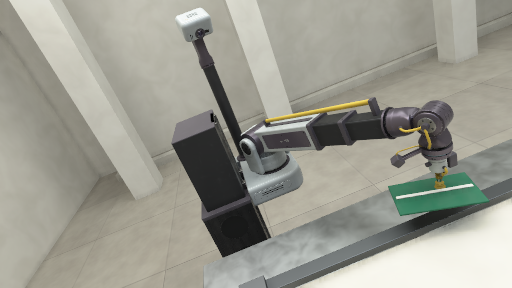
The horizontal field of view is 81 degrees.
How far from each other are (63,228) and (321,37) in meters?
4.459

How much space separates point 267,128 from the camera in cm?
113.1

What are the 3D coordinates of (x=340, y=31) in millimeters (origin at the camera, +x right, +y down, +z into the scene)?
(1333, -1775, 4711)

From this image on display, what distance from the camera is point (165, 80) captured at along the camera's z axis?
453.5 cm

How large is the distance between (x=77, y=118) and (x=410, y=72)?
16.255 feet

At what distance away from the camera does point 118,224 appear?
3.302 metres

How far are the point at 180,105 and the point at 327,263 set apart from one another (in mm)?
4285

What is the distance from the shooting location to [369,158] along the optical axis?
2752 mm

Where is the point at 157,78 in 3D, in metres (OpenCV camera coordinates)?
(-1.486, -0.988, 4.505)

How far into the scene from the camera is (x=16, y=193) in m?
3.179

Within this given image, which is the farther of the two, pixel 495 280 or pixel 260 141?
pixel 260 141

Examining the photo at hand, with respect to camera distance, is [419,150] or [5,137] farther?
[5,137]

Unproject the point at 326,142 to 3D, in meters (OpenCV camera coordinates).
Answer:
(0.217, -0.005, 0.918)

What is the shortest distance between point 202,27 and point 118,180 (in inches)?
152.81

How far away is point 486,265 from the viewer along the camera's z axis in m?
0.634

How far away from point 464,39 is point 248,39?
282.1cm

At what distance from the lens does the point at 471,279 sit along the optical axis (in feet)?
2.034

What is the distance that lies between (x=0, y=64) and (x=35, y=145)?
1.087 meters

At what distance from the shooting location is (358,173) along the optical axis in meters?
2.611

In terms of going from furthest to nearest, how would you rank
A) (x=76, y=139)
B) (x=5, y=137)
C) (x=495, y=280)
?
(x=76, y=139) > (x=5, y=137) > (x=495, y=280)

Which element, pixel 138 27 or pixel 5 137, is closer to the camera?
pixel 5 137

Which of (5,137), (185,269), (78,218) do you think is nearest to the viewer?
(185,269)

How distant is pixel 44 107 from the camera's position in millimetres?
4232
